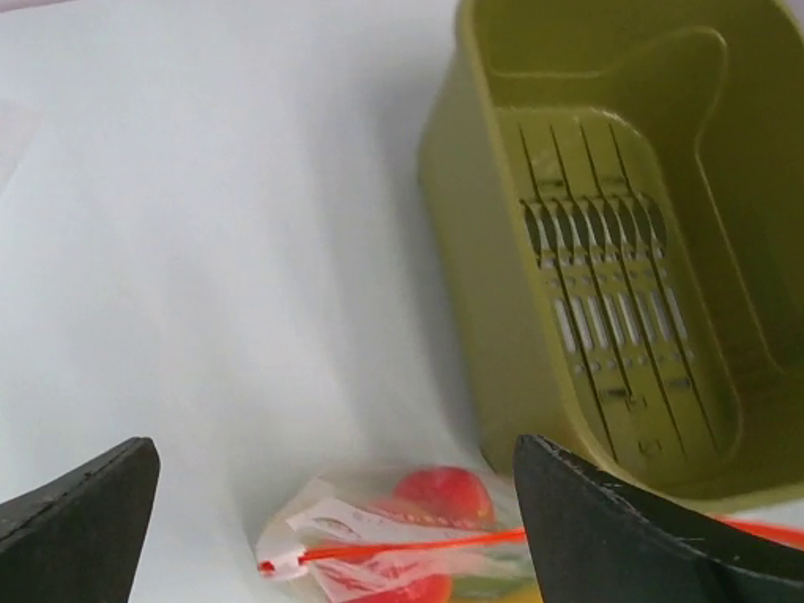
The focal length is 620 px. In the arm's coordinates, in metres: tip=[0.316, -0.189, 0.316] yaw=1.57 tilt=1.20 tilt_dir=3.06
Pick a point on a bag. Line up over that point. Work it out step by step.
Bag: pixel (418, 564)
Going straight down, the gripper lands at: (255, 516)
Error right in the image ≈ 0.084 m
Error up in the image ≈ -0.031 m
Image right, in the arm's axes = (cos(yaw), sin(yaw)) = (cos(1.57), sin(1.57)) = (0.001, 1.000)
Image up, in the arm's axes = (-sin(yaw), cos(yaw)) = (-1.000, 0.001)
Move = error right * image right + error up * image up = 0.084 * (0.001, 1.000) + (-0.031) * (-1.000, 0.001) = (0.031, 0.084) m
Goal = tip + move = (0.316, -0.189) + (0.031, 0.084) = (0.347, -0.105) m
Length of the move = sqrt(0.031^2 + 0.084^2) = 0.090 m
Lined up to begin with (within 0.02 m)? 0.090 >= 0.02, so no
